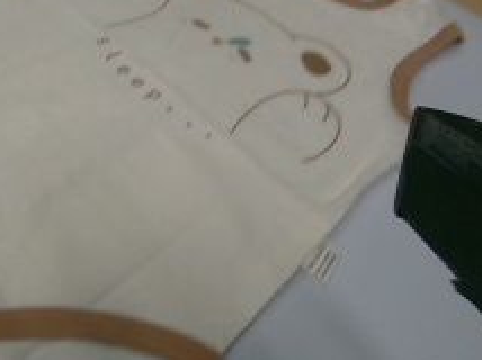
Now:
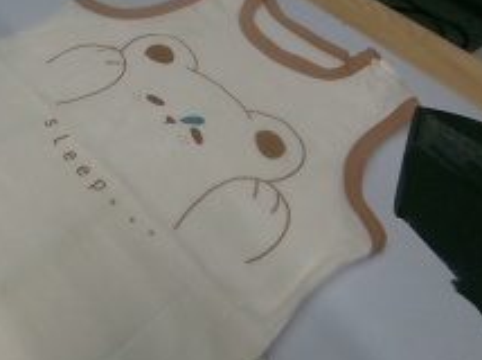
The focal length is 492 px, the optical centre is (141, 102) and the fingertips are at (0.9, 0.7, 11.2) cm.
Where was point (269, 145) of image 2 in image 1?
[315, 63]
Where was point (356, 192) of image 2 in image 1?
[403, 104]
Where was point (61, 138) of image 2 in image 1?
[113, 54]
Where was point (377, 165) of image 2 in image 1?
[421, 81]
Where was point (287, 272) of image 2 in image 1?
[344, 169]
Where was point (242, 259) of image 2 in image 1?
[298, 159]
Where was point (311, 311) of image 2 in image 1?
[369, 201]
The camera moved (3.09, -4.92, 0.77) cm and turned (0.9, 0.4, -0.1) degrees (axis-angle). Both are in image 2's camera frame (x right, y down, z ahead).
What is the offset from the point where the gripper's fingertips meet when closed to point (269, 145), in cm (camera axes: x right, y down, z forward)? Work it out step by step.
In image 1: (315, 63)
Lens distortion: small
Corrected for the turn = (315, 63) rotated by (-0.9, -0.4, 0.1) degrees = (311, 71)
Parallax in y = 71 - 145 = -74 px
Pixels from centre = 71 - 102 = -31 px
Depth = (focal length * move down - pixels from centre * move ahead) / parallax = (492 * (-4.92) - (-31) * 0.77) / (-74) = (-2420.64 - (-23.87)) / (-74) = -2396.77 / (-74) = 32.4 cm
Right of the camera = (x - centre x) * depth / focal length = (269 - 141) * 32.4 / 492 = 8.4 cm
Down from the camera = (y - centre y) * depth / focal length = (145 - 102) * 32.4 / 492 = 2.8 cm
Offset = (right, down, depth) - fingertips = (8.4, 2.8, 32.4) - (0.9, 0.7, 11.2) = (7.5, 2.1, 21.2) cm
Between the fingers? no
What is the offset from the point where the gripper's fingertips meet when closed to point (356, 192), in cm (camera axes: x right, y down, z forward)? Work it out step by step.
In image 1: (403, 104)
Lens distortion: small
Corrected for the turn = (403, 104) rotated by (-0.9, -0.4, 0.1) degrees = (399, 112)
Parallax in y = 112 - 192 = -80 px
Pixels from centre = 112 - 102 = 10 px
Depth = (focal length * move down - pixels from centre * move ahead) / parallax = (492 * (-4.92) - 10 * 0.77) / (-80) = (-2420.64 - 7.7) / (-80) = -2428.34 / (-80) = 30.4 cm
Right of the camera = (x - centre x) * depth / focal length = (356 - 141) * 30.4 / 492 = 13.3 cm
Down from the camera = (y - centre y) * depth / focal length = (192 - 102) * 30.4 / 492 = 5.6 cm
Offset = (right, down, depth) - fingertips = (13.3, 5.6, 30.4) - (0.9, 0.7, 11.2) = (12.4, 4.9, 19.2) cm
Between the fingers? no
